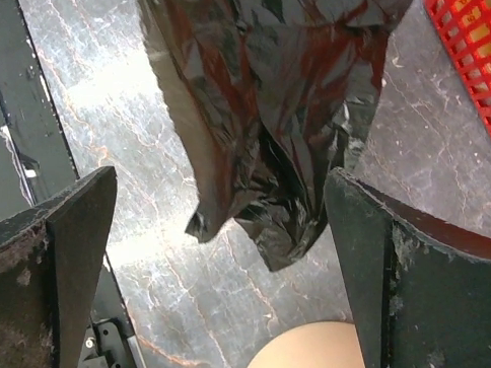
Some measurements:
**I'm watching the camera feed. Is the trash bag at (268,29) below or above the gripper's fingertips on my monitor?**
above

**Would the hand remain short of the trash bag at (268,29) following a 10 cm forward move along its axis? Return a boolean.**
false

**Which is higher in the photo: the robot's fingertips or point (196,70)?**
point (196,70)

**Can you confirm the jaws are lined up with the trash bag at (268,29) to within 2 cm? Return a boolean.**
false

